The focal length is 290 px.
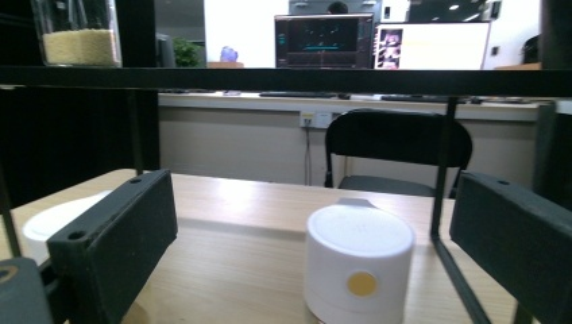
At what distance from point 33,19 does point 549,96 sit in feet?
5.432

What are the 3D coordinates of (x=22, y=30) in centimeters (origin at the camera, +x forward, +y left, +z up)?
(116.9, 105.4, 52.3)

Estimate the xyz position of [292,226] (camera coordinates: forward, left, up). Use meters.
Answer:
(0.433, -0.010, -0.097)

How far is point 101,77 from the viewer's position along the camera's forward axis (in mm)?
229

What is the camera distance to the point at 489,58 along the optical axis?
3902 millimetres

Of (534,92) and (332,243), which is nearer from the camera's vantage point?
(332,243)

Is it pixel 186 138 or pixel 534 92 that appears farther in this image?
pixel 186 138

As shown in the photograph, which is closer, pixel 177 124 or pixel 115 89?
pixel 115 89

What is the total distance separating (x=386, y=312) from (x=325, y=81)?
0.462ft

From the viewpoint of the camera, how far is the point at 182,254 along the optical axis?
359 mm

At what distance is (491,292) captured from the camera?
0.301 m

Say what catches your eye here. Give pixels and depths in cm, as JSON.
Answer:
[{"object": "black shelf leg", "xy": [440, 168], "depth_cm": 38.3}]

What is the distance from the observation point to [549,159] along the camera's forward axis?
1089 mm

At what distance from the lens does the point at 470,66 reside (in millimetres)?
1598

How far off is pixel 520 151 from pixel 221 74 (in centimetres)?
170.0

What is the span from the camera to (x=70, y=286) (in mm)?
56

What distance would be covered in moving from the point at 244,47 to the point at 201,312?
187.55 inches

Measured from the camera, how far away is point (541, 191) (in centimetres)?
111.3
